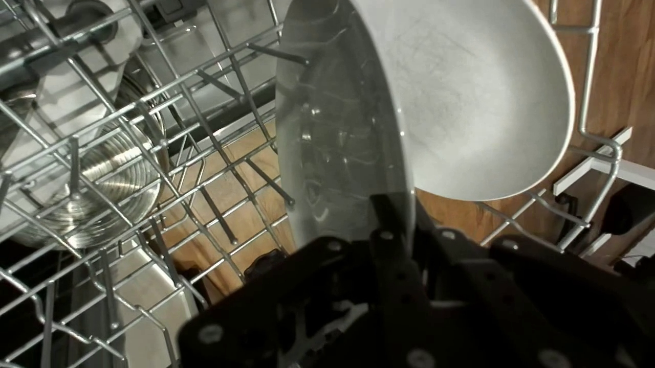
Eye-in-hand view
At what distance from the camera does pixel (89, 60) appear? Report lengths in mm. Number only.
253
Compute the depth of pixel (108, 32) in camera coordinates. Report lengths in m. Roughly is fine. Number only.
0.24
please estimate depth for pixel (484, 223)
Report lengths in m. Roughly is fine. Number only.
1.67
